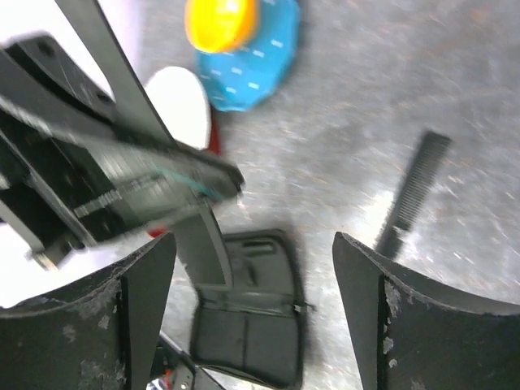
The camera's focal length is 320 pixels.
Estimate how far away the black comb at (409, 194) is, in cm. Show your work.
Actual size: about 2.5 cm
Edges: (400, 190), (423, 200)
Size in pixels = sqrt((423 - 400)^2 + (200 - 190)^2) = 25 px
Distance from the camera = focal length * actual size / size in pixels = 320 * 2.5 / 25 = 32.0 cm
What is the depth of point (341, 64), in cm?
38.0
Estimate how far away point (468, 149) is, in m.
0.299
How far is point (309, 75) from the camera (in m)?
0.410
